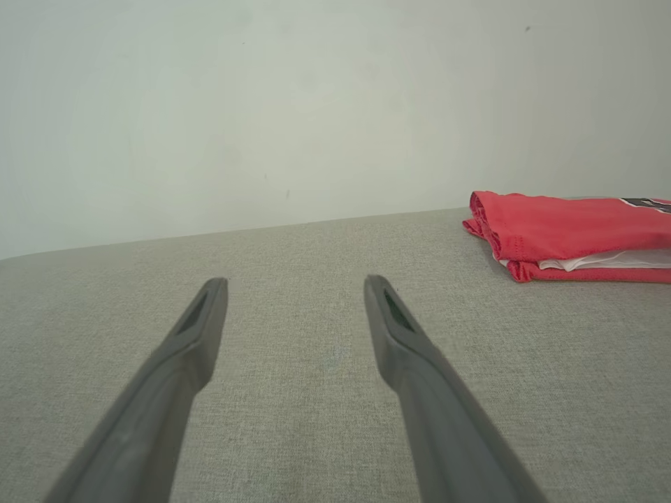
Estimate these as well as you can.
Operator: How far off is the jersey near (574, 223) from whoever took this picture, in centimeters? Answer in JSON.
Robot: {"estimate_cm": 31.0}
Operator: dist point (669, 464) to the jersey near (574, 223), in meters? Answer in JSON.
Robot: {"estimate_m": 0.204}
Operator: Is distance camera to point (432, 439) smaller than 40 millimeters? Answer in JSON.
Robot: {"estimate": false}
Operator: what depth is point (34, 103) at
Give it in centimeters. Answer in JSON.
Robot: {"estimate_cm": 57.8}
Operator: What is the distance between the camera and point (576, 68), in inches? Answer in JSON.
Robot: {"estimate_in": 20.8}
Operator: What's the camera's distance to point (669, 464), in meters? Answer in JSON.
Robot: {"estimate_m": 0.156}
